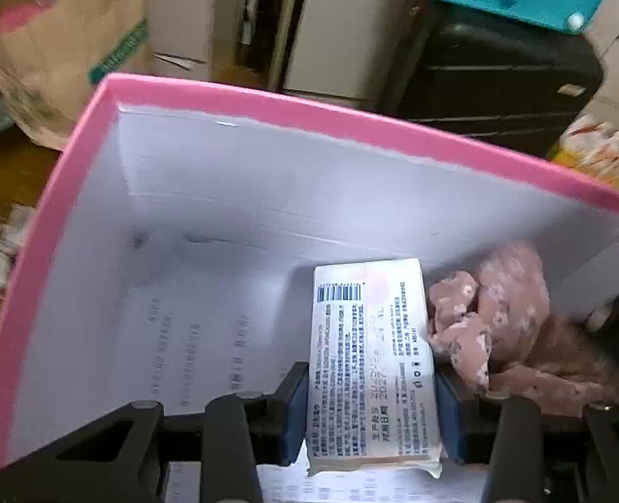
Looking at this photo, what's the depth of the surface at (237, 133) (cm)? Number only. 14.3
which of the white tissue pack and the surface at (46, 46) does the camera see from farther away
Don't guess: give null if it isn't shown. surface at (46, 46)
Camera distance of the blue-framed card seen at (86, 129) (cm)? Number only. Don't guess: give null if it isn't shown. null
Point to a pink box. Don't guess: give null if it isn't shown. (64, 227)
